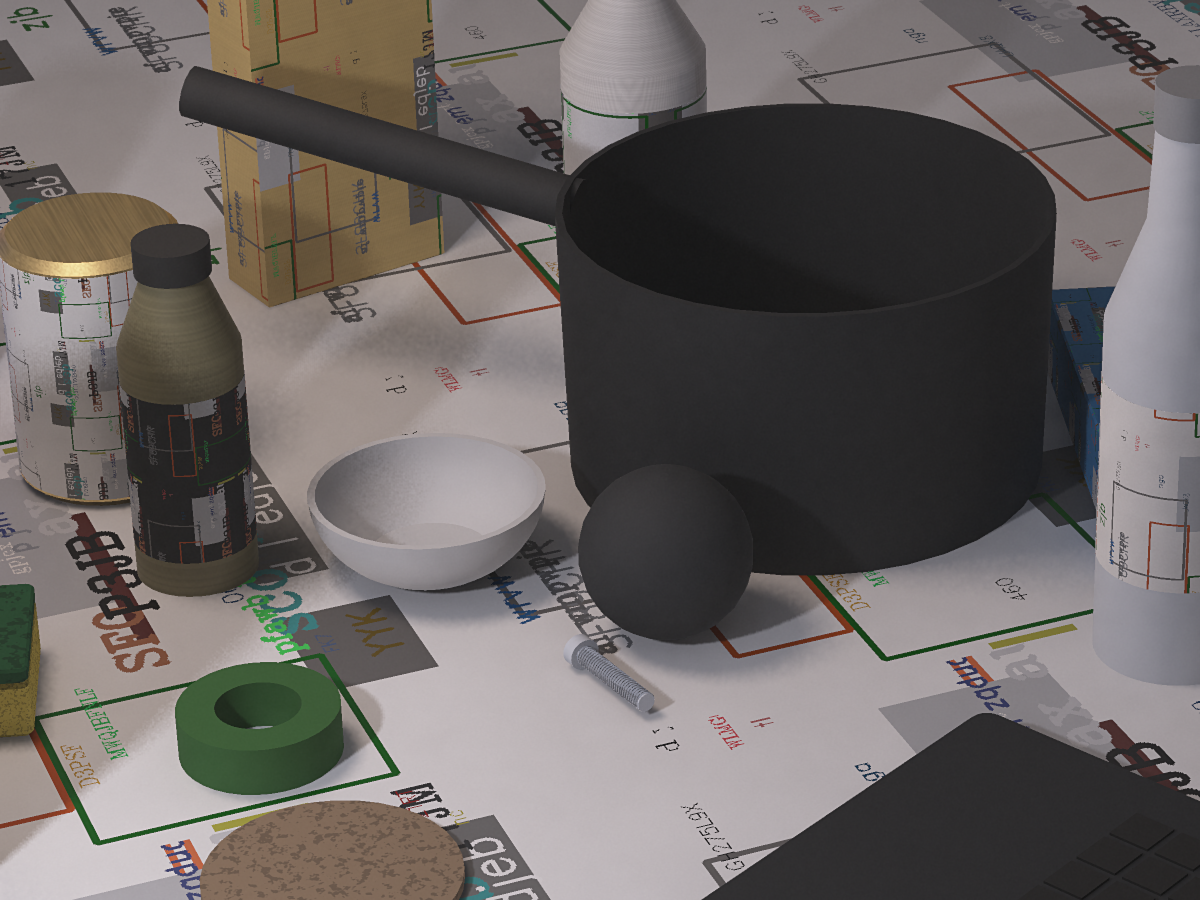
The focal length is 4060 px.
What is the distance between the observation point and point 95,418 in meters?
1.630

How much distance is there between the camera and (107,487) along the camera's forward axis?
1645 mm

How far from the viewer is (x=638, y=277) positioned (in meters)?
1.709

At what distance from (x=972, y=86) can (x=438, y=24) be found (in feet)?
0.933

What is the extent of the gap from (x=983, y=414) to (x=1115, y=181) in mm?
351

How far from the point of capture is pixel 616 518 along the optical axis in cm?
151.7

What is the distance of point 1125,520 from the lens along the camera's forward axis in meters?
1.487

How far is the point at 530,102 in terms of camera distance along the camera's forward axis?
2.001m

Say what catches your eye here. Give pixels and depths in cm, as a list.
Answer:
- can [71,339]: 161.3 cm
- bottle [185,421]: 155.0 cm

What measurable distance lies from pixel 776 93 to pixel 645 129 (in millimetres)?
325

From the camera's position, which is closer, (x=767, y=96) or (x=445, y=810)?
(x=445, y=810)

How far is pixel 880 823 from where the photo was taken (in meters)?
1.414

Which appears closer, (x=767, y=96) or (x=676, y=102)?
(x=676, y=102)

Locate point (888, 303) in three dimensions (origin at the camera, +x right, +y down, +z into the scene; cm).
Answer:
(12.3, -6.3, 173.6)

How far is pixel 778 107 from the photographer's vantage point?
5.589 feet

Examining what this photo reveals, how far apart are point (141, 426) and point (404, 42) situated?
30.5 centimetres

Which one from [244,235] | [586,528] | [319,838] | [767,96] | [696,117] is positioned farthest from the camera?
[767,96]

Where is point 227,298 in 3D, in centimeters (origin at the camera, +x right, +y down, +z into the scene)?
(-16.7, -6.8, 181.8)
